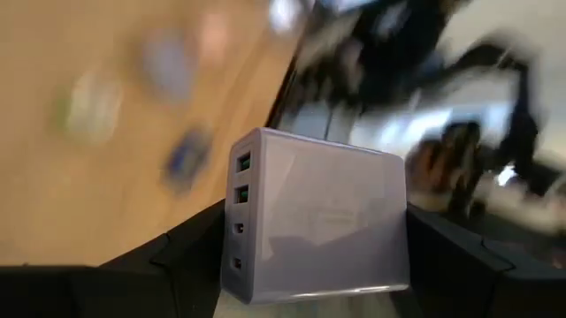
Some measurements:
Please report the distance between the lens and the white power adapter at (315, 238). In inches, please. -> Close to 3.1 in.
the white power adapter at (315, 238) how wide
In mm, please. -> Close to 57 mm.
